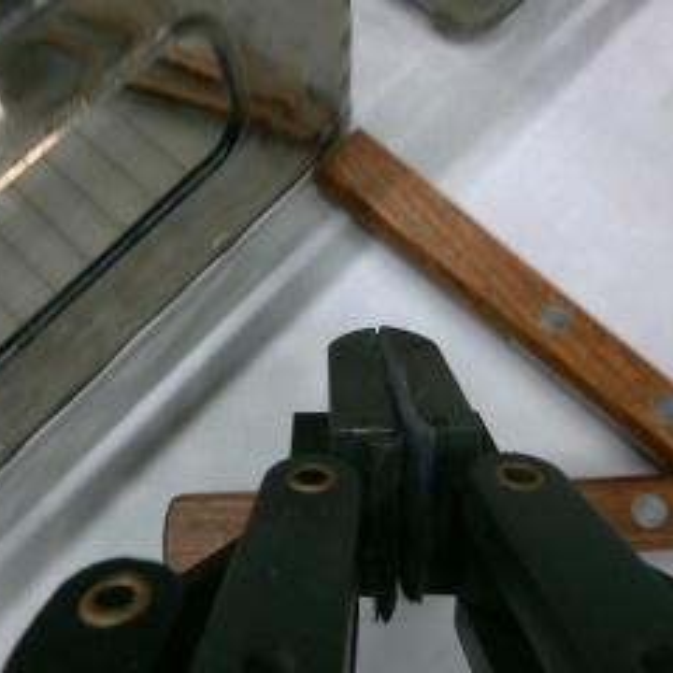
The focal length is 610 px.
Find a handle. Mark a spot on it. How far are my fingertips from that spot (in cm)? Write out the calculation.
Where the fingertips would meet: pixel (379, 377), depth ≈ 11.4 cm
Handle: pixel (365, 180), depth ≈ 13.5 cm
Forward = object depth - fingertip depth = 13.5 - 11.4 = 2.1 cm
Right of the fingertips ≈ -0.1 cm
Down from the fingertips ≈ -4.2 cm
Total distance = √(forward² + right² + down²) = √(2.1² + (-0.1)² + (-4.2)²) = 4.7 cm
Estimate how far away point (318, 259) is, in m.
0.140
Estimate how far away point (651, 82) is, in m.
0.149
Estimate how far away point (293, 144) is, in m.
0.127
